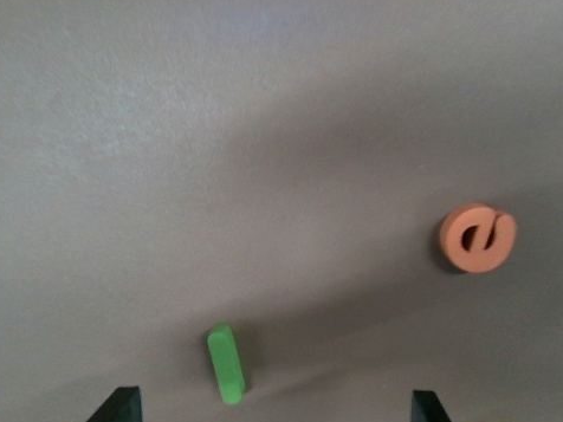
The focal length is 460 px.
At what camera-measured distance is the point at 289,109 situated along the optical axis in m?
0.167

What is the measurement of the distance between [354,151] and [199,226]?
6.5 centimetres

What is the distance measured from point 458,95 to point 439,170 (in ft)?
0.091

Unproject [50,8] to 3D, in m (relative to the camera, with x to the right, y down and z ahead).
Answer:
(-0.079, -0.069, 0.164)

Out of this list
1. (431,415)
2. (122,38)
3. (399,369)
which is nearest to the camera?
(431,415)

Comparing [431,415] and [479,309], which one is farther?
[479,309]

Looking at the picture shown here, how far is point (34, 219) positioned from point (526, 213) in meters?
0.188

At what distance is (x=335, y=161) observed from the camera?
0.170 meters

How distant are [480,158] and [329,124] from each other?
0.191ft

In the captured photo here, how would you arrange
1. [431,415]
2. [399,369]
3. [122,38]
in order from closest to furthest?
[431,415] < [122,38] < [399,369]

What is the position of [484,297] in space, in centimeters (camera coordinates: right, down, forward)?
(8.2, 3.5, 17.8)

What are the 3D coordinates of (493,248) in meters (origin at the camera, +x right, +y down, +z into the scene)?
(0.079, 0.014, 0.166)

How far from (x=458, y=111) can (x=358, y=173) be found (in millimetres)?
42

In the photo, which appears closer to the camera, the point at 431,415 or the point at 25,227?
the point at 431,415

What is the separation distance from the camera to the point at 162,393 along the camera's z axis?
19.1 centimetres

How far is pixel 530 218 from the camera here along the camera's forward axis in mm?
171

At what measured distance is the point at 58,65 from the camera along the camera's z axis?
167mm

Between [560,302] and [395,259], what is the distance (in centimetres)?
7.1

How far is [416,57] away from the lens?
16.2 cm

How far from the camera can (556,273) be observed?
0.175m

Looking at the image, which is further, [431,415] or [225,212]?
[225,212]

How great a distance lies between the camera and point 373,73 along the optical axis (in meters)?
0.164

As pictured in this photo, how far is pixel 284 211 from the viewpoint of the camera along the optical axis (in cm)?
17.4
